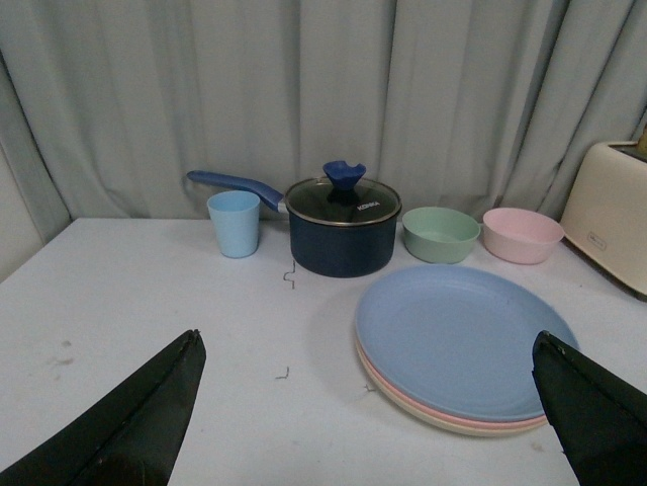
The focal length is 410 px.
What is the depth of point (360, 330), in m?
0.43
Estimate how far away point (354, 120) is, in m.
0.60
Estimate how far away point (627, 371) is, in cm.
42.8
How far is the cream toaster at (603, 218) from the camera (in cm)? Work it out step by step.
True size ≈ 19.0 cm
Edges: (603, 143), (603, 268)
Size in pixels = 268 - 143 = 125 px
Distance = focal length * true size / size in pixels = 410 * 19.0 / 125 = 62.3 cm
